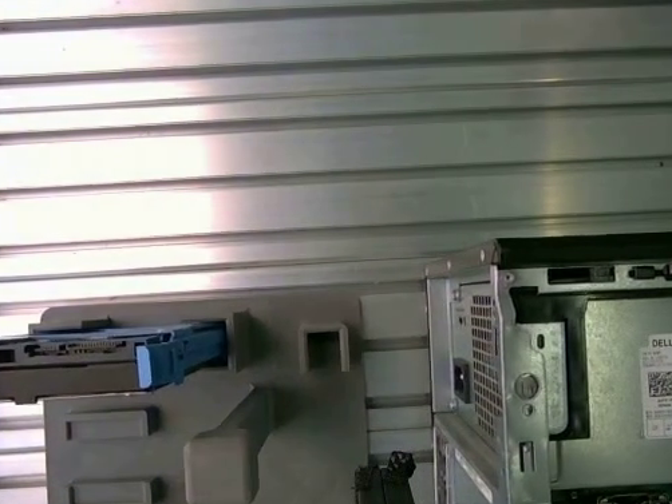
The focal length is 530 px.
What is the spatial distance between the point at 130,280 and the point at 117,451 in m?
0.116

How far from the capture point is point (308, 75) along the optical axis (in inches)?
15.04

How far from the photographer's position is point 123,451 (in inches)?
13.86

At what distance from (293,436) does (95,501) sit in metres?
0.136

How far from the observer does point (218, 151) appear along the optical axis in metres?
0.378

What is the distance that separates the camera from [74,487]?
343 millimetres

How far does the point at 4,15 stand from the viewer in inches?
15.24

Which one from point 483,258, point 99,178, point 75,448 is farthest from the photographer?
point 99,178

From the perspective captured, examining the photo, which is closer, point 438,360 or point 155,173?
point 438,360

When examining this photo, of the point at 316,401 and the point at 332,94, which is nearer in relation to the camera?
the point at 316,401

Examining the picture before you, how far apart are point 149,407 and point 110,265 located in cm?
10.2

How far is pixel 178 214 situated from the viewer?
14.74 inches

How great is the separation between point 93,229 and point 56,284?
46 millimetres

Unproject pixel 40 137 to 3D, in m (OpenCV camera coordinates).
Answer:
(-0.208, -0.081, 0.380)

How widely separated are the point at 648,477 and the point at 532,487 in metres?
0.055

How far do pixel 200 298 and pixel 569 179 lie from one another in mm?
274

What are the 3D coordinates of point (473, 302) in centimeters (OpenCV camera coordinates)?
(7.8, 2.9, 29.7)

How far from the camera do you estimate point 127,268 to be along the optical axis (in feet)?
1.219

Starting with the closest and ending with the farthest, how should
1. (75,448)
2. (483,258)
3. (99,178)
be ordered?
(483,258) → (75,448) → (99,178)

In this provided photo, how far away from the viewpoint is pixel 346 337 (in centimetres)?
32.2

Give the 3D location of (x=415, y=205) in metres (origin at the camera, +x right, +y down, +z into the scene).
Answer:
(0.056, -0.033, 0.375)

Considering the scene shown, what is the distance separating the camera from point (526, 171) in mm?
377

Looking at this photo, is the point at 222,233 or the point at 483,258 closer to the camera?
the point at 483,258
